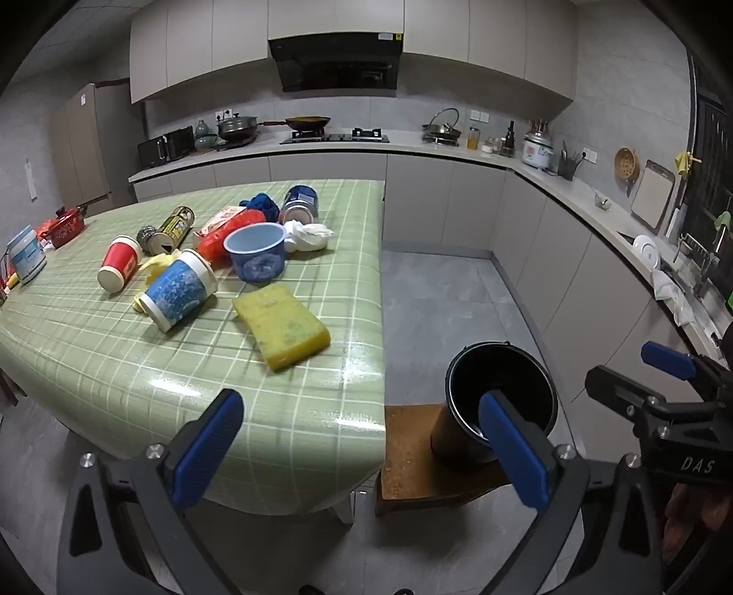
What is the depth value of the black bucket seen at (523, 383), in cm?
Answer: Depth: 51.5 cm.
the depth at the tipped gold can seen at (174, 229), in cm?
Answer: Maybe 39.2 cm.
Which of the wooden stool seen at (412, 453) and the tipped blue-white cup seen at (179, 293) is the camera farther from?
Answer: The wooden stool is further away.
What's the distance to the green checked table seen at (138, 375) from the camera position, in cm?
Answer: That's 21.7 cm.
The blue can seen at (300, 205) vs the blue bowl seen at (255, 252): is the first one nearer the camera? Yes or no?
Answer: No.
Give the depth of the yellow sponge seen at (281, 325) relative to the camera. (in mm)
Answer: About 254 mm from the camera.
